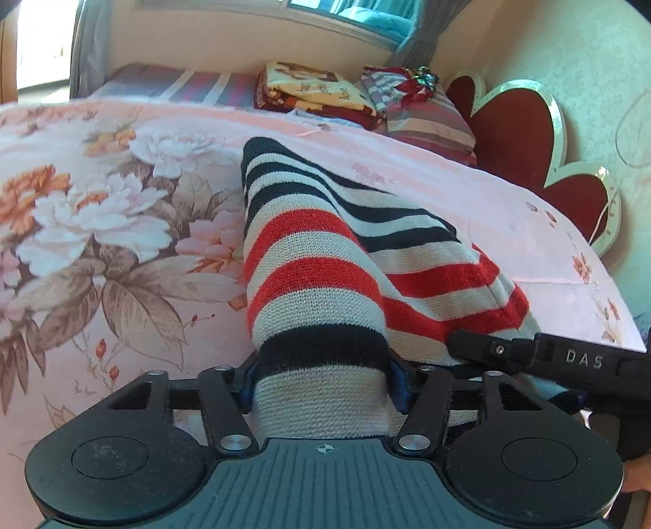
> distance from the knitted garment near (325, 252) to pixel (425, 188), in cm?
about 30.2 centimeters
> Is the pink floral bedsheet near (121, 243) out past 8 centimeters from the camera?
yep
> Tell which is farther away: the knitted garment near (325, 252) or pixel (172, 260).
pixel (172, 260)
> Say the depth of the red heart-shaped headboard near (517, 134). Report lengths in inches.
about 45.0 inches
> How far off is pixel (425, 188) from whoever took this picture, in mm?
about 384 millimeters
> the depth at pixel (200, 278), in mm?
about 195 millimeters
